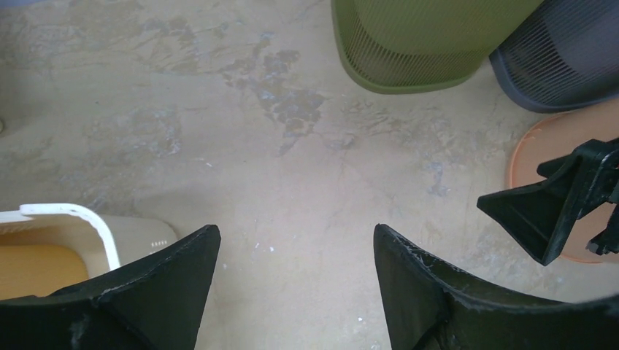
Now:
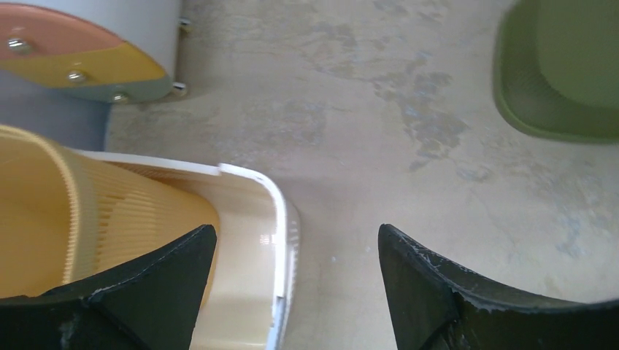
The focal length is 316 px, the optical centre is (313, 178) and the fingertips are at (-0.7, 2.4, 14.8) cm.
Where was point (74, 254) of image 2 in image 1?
out of view
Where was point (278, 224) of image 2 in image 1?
[109, 256]
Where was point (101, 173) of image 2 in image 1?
out of view
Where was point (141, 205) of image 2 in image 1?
out of view
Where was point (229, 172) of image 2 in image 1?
[35, 213]
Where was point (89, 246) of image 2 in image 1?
out of view
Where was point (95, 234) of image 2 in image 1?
out of view
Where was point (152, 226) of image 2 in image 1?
out of view
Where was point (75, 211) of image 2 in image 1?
out of view
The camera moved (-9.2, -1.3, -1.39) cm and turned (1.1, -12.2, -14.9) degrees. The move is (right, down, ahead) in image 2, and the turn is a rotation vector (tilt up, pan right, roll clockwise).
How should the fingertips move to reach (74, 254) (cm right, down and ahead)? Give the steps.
In image 1: out of view, so can't triangulate
Depth by eye ≈ 21.0 cm
Right of the camera ≈ -16.2 cm
Down from the camera ≈ 5.1 cm
Offset = (right, down, depth) − fingertips = (-16.2, 5.1, 21.0) − (-0.7, 2.4, 14.8) = (-15.5, 2.7, 6.2) cm
Between the fingers? no
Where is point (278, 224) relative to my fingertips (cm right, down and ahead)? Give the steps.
In image 1: (109, 256)
Lens distortion: small
Corrected for the turn = (109, 256) rotated by (-1.1, 12.2, 14.9) degrees = (181, 212)
Parallax in x = 181 − 278 = -97 px
Pixels from centre = 181 − 313 = -132 px
Depth = (focal length × move right − pixels from centre × move ahead) / parallax = (316 × (-9.2) − (-132) × (-1.39)) / (-97) = (-2907.2 − 183.48) / (-97) = -3090.68 / (-97) = 31.9 cm
Right of the camera = (x − centre x) × depth / focal length = (278 − 313) × 31.9 / 316 = -3.5 cm
Down from the camera = (y − centre y) × depth / focal length = (224 − 178) × 31.9 / 316 = 4.6 cm
Offset = (right, down, depth) − fingertips = (-3.5, 4.6, 31.9) − (-0.7, 2.4, 14.8) = (-2.8, 2.2, 17.1) cm
Between the fingers? no
